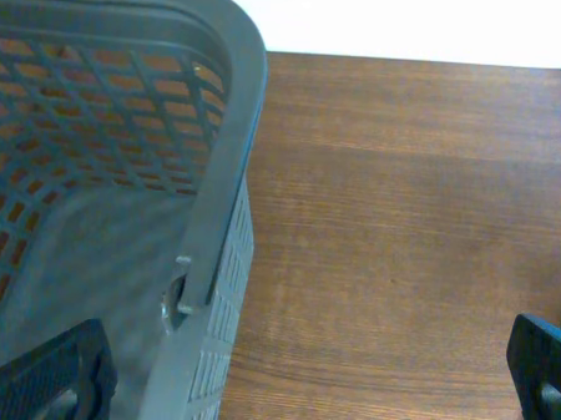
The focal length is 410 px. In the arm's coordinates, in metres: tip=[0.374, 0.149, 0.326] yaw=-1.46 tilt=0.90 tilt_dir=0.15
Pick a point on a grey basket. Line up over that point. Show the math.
Grey basket: at (120, 187)
Where the gripper would land: (325, 375)
Error right in the picture ~ -0.238 m
Error up in the picture ~ 0.197 m
Picture right, in the arm's axes = (cos(yaw), sin(yaw)) = (cos(-1.46), sin(-1.46)) = (0.111, -0.994)
Picture up, in the arm's axes = (-sin(yaw), cos(yaw)) = (0.994, 0.111)
Move = error right * picture right + error up * picture up = -0.238 * (0.111, -0.994) + 0.197 * (0.994, 0.111) = (0.169, 0.258) m
New position = tip + move = (0.374, 0.149) + (0.169, 0.258) = (0.543, 0.407) m
Distance to move = sqrt(0.169**2 + 0.258**2) = 0.308 m
Already lined up (within 0.02 m)? 0.308 >= 0.02, so no
